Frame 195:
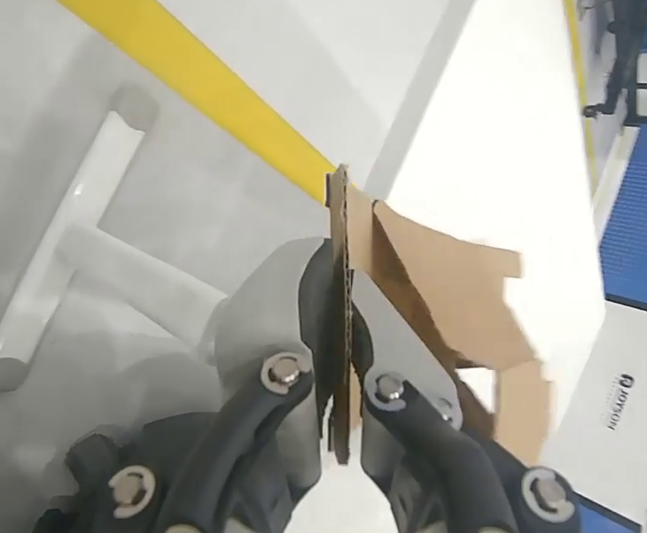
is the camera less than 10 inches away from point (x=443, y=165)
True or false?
true
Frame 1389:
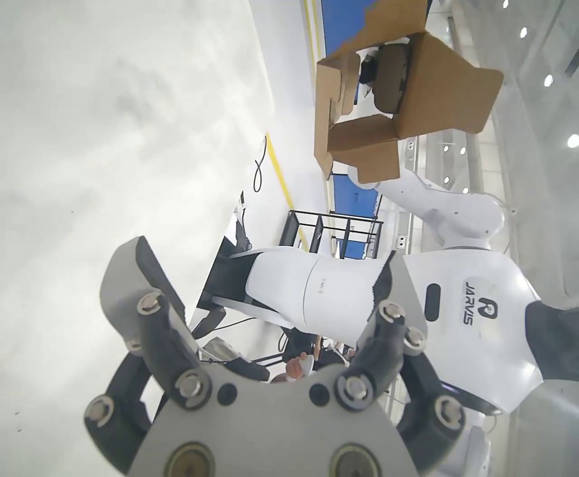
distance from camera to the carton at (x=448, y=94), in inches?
5.5
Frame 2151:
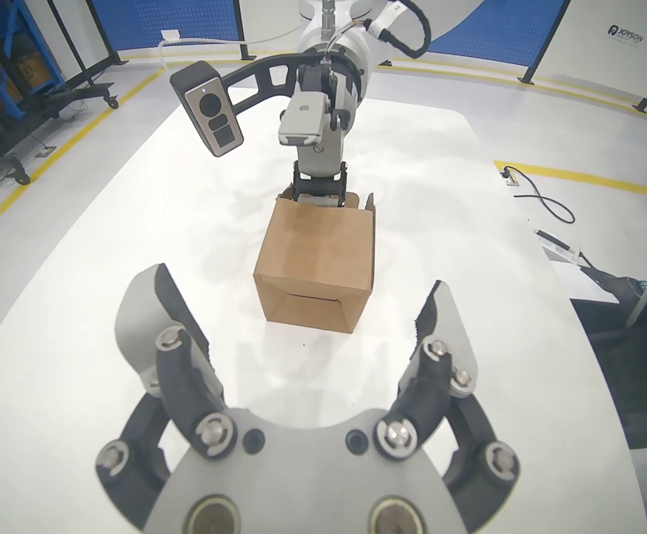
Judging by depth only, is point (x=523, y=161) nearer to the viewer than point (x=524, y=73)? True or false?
true
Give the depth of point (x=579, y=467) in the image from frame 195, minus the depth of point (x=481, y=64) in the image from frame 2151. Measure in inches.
21.8
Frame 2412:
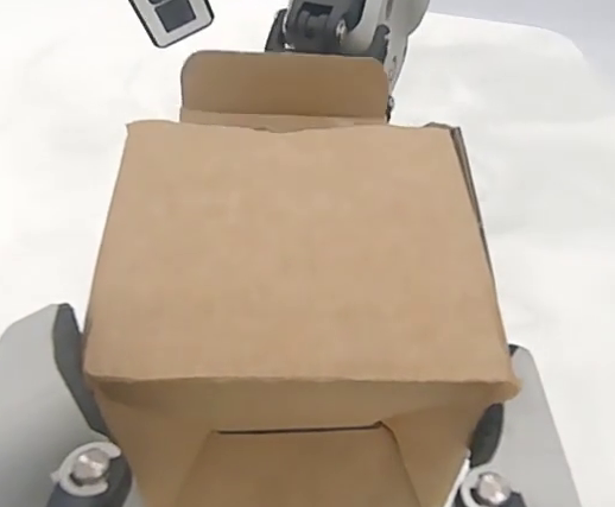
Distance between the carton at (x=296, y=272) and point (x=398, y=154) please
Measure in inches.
1.6
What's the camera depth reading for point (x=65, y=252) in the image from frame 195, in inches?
23.9
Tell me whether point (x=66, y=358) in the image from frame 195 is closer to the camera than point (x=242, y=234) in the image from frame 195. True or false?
true
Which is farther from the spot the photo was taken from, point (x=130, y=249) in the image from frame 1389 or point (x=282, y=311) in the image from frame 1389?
point (x=282, y=311) in the image from frame 1389
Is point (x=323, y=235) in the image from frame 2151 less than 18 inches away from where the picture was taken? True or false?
true
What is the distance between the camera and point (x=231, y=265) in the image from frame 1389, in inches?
37.0
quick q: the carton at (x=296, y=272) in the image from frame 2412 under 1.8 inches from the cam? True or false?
false
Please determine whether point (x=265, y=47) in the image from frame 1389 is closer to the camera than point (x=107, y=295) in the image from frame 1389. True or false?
false
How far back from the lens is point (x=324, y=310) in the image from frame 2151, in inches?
7.6
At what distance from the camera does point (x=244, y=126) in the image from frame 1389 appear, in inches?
20.3
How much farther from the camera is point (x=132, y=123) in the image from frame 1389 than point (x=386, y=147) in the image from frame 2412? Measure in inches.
5.3
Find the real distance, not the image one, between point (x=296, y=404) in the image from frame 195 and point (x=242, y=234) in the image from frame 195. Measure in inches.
31.6
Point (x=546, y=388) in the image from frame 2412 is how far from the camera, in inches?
9.7
